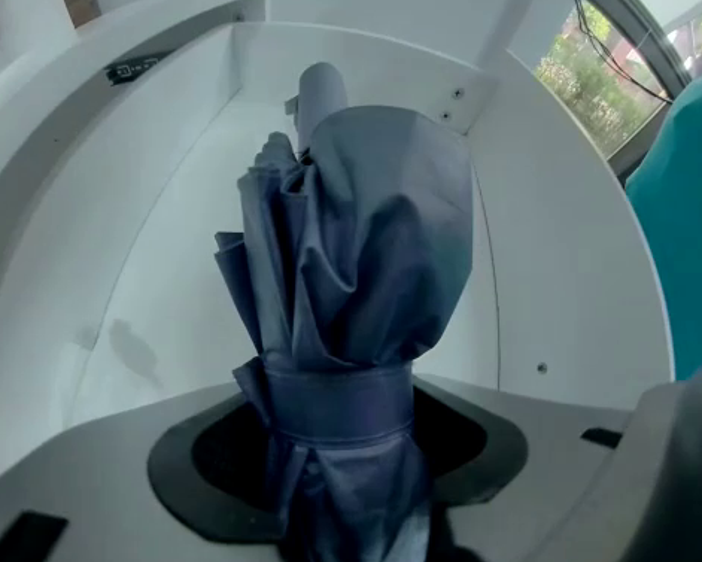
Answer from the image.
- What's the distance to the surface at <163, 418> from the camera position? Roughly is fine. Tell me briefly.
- Looks like 6 cm.
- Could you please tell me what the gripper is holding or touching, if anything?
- It appears to be holding a folded, dark blue umbrella.
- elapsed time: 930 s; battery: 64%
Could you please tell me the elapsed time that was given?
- 930 s
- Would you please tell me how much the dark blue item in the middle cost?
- Sorry, the photo can't tell me that.
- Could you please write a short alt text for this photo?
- A folded dark blue umbrella seen up close in front of a white, box-like interior.
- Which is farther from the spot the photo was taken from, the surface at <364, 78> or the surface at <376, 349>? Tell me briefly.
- The farther one is the surface at <364, 78>.
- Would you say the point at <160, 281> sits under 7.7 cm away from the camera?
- No.
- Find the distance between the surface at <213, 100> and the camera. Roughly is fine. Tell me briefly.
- It's 17 cm away.
